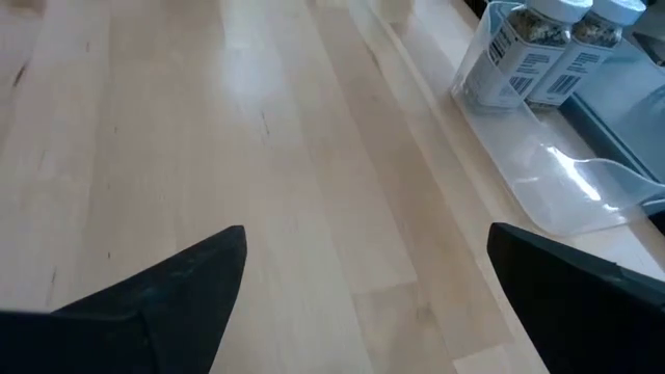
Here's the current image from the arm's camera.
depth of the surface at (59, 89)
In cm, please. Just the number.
23.7

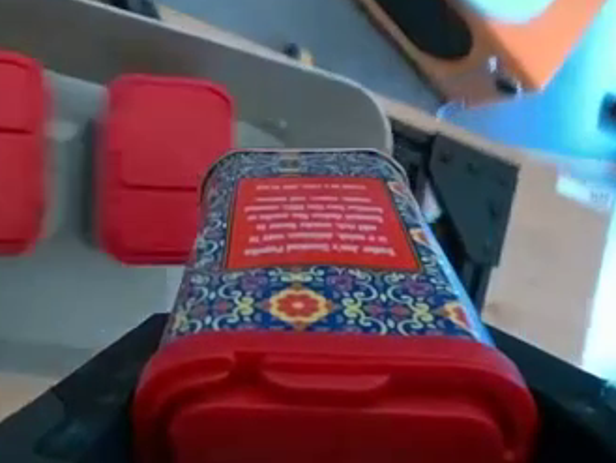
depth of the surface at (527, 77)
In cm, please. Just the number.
125.8

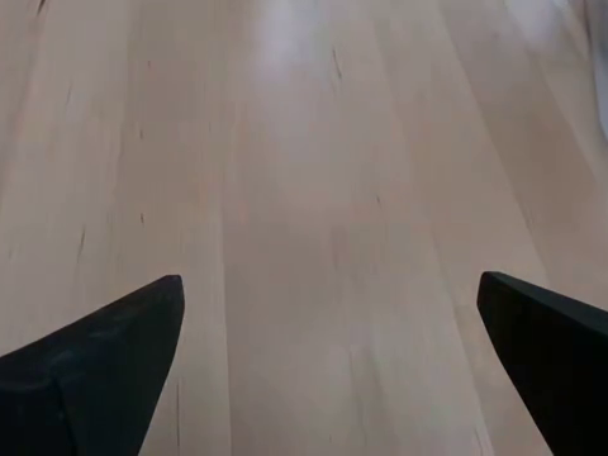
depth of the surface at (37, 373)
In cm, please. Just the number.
5.9

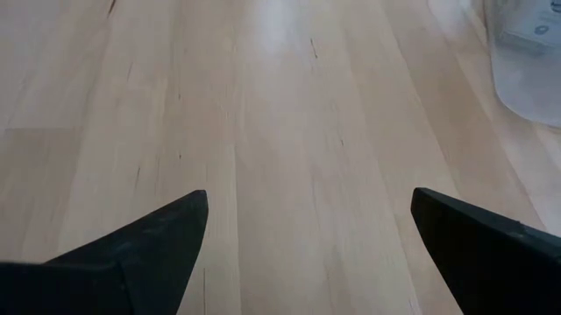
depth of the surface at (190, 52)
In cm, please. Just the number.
21.9

